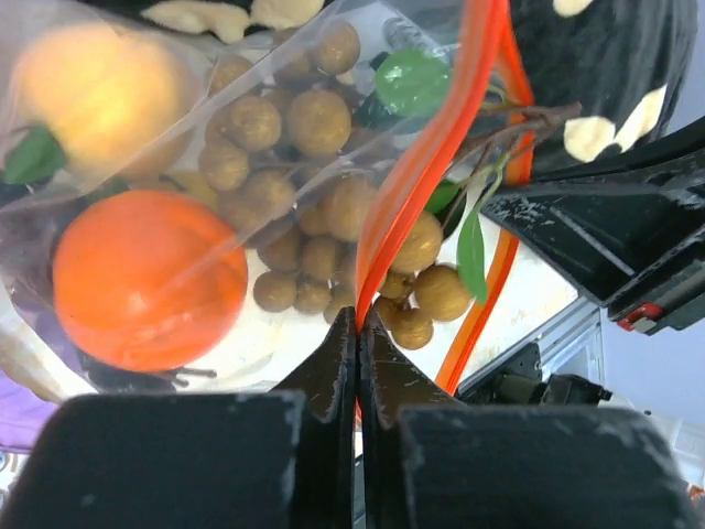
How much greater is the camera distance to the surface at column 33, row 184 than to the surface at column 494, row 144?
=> Roughly 7.4 cm.
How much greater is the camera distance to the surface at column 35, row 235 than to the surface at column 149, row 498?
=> Roughly 22.8 cm.
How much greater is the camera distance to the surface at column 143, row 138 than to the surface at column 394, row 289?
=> Roughly 5.2 cm.
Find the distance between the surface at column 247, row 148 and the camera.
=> Roughly 23.5 cm.
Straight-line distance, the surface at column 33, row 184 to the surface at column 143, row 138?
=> Roughly 7.0 cm.
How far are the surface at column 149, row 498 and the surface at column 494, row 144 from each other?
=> Roughly 18.2 cm.
